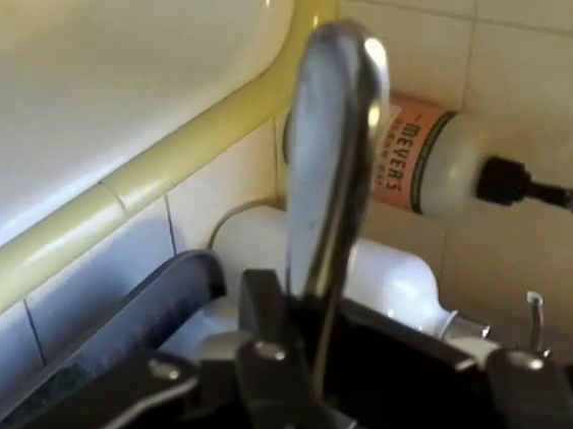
Kindly provide the distance between the butter knife at <332, 166> and the spot at pixel <224, 284>. I need it in cm. Reply in plain English.
The 3D distance between the butter knife at <332, 166> and the spot at pixel <224, 284> comes to 29.9 centimetres.
Compute the depth of the butter knife at <332, 166> in camera coordinates. I need it in cm. Reply in plain English.
Looking through the camera, the butter knife at <332, 166> is about 13.8 centimetres away.
Can you tell how far the spot at pixel <116, 280> is from the camera in cm? Reply in plain English.
The spot at pixel <116, 280> appears at a camera distance of 42.4 centimetres.
Q: distance between the spot at pixel <23, 365> and the spot at pixel <510, 20> in cm? Reply in plain English.
As the crow flies, the spot at pixel <23, 365> to the spot at pixel <510, 20> is 33.5 centimetres.
Give the depth of the spot at pixel <142, 34> relative to the camera. I need it in cm. Reply in plain English.
The range from the camera to the spot at pixel <142, 34> is 51.4 centimetres.
When you look at this picture and think about how far things are from the camera, which would you say is nearer, the spot at pixel <184, 401> or the spot at pixel <212, 128>? Reply in plain English.
Comparing the spot at pixel <184, 401> and the spot at pixel <212, 128>, the smaller distance from the camera belongs to the spot at pixel <184, 401>.
What is the depth value of the spot at pixel <510, 20> in cm? Reply in plain English.
The camera sees the spot at pixel <510, 20> at a depth of 46.0 centimetres.
